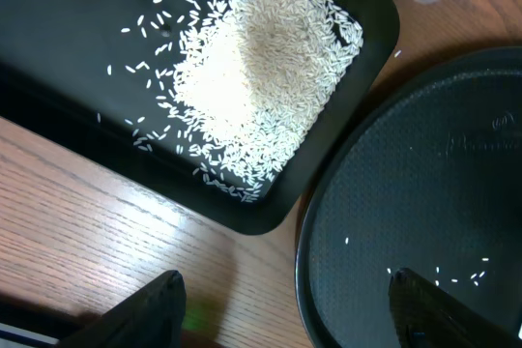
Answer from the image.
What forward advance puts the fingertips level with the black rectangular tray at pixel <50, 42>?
153 millimeters forward.
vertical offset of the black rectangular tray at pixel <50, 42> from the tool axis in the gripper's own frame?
In the tool frame, the vertical correction needed to align with the black rectangular tray at pixel <50, 42> is 61 millimeters up.
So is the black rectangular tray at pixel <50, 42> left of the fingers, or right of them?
It's left for the black rectangular tray at pixel <50, 42>.
